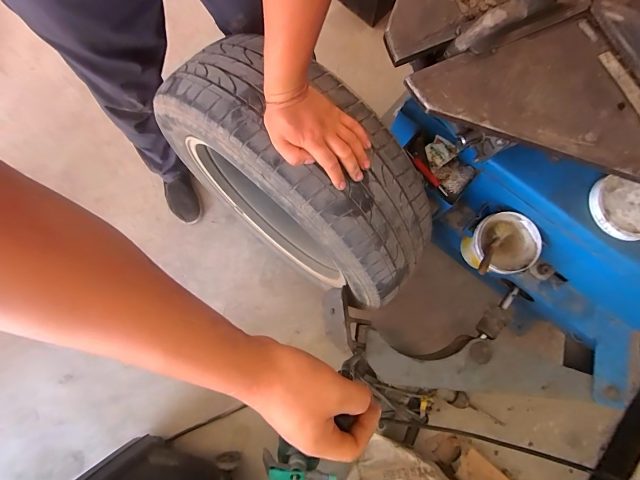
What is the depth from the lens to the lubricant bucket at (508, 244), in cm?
68.6
